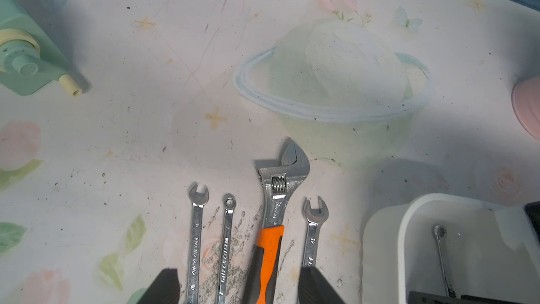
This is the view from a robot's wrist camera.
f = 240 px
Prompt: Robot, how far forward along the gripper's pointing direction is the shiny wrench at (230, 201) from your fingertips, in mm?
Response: approx. 130 mm

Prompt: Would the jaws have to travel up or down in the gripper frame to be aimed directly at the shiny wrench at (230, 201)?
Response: down

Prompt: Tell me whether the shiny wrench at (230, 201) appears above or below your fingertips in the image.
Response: above

